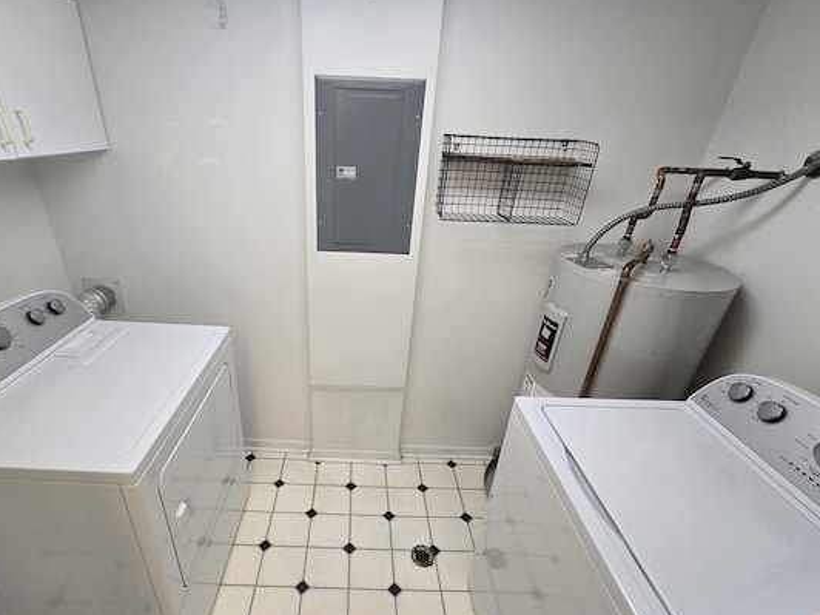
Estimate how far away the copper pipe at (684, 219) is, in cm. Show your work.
Edges: (701, 171), (670, 256)
True size ≈ 32.1 cm
Size in pixels = sqrt((701 - 670)^2 + (256 - 171)^2) = 90 px
Focal length ≈ 410 px
Distance from the camera = focal length * true size / size in pixels = 410 * 32.1 / 90 = 146.2 cm
